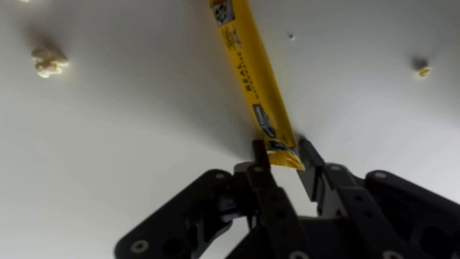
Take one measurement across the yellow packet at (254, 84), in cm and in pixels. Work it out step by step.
True size ≈ 1.9 cm
Edges: (242, 89), (275, 78)
Size in pixels = √((275 − 242)² + (89 − 78)²) = 35 px
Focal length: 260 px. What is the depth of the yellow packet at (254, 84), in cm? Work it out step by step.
Depth = focal length × true size ÷ size in pixels = 260 × 1.9 ÷ 35 = 14.1 cm
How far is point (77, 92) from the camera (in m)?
0.16
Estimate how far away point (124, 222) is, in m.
0.20
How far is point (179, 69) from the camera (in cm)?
15.5
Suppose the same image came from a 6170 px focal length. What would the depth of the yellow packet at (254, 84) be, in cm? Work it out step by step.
Depth = focal length × true size ÷ size in pixels = 6170 × 1.9 ÷ 35 = 334.9 cm
